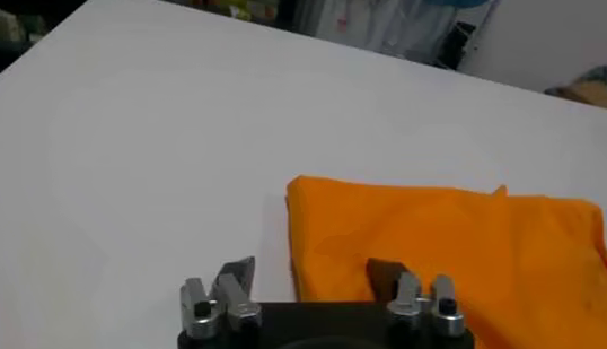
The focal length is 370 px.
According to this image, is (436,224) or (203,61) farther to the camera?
(203,61)

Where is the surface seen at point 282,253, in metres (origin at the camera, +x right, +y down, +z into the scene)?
(-0.014, 0.052, 0.243)

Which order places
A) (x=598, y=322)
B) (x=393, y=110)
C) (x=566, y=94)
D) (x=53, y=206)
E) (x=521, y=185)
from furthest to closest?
(x=566, y=94) → (x=393, y=110) → (x=521, y=185) → (x=598, y=322) → (x=53, y=206)

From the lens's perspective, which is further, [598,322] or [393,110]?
[393,110]

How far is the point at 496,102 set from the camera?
607 millimetres

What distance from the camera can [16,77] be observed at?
30.9 cm

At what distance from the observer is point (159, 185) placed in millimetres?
260

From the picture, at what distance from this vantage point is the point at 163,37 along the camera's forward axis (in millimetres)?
451

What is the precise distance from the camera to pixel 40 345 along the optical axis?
0.162m

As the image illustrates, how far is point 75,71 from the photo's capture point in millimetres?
341

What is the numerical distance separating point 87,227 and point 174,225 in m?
0.050

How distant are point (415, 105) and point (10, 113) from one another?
43.8 centimetres

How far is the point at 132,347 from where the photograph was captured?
173mm

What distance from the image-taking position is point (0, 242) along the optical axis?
0.637 ft

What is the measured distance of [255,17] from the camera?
1689 mm

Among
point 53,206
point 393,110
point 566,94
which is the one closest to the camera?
point 53,206

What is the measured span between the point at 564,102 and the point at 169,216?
0.777 m

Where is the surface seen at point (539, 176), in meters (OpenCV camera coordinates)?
(0.277, 0.003, 0.437)

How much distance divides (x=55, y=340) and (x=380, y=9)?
162.3cm

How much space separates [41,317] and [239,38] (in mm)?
431

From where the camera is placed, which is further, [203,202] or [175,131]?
[175,131]

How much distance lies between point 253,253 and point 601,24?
2.609 m

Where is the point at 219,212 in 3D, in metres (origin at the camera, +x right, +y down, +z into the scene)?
(-0.058, 0.027, 0.255)
